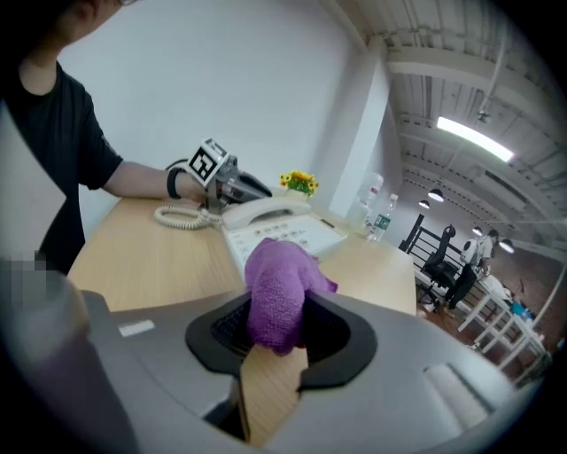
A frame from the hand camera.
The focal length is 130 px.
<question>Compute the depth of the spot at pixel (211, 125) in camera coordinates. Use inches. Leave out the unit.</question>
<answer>24.5</answer>
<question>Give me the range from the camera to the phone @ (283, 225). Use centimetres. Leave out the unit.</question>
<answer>26.0</answer>
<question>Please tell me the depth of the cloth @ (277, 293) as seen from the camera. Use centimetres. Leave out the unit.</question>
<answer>7.5</answer>
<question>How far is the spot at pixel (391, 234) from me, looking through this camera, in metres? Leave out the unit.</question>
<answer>4.249</answer>
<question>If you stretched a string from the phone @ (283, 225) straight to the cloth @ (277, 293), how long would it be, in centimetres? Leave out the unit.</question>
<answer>18.9</answer>
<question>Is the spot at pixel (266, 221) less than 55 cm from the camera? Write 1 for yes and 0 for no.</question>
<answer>1</answer>
